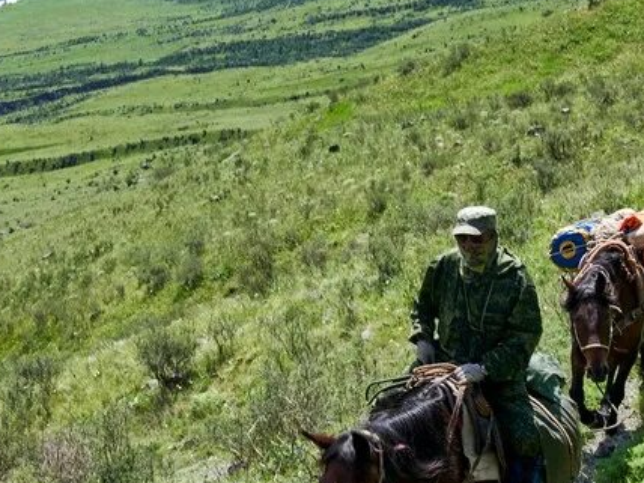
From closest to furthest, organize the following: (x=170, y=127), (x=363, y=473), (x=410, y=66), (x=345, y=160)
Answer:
1. (x=363, y=473)
2. (x=345, y=160)
3. (x=410, y=66)
4. (x=170, y=127)

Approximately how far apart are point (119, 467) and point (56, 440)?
6.44ft

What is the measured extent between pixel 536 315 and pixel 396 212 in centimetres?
1497

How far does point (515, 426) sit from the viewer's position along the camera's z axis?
6769 mm

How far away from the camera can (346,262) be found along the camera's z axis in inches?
780

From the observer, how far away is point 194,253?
81.0 feet

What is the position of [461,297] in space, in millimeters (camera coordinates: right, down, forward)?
(1096, 424, 7258)

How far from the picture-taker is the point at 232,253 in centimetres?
2378

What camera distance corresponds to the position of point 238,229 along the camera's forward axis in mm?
25801

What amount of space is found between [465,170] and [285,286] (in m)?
6.37

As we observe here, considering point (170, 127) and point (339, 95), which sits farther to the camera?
point (170, 127)

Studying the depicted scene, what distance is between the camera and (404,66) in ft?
144

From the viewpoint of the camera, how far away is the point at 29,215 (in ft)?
171

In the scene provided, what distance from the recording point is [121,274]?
26.2 m

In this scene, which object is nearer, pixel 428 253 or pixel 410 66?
pixel 428 253

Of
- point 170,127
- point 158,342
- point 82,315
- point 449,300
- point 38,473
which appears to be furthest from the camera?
point 170,127

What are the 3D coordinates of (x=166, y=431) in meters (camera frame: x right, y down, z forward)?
(-2.33, 2.83, 14.50)

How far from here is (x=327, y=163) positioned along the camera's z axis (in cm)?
2922

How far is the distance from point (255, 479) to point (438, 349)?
426cm

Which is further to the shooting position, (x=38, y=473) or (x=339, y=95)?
(x=339, y=95)

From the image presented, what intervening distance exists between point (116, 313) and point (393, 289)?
968 centimetres

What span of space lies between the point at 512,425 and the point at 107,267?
22013 millimetres

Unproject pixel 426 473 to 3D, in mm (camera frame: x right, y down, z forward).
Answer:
(690, 1491, 6139)
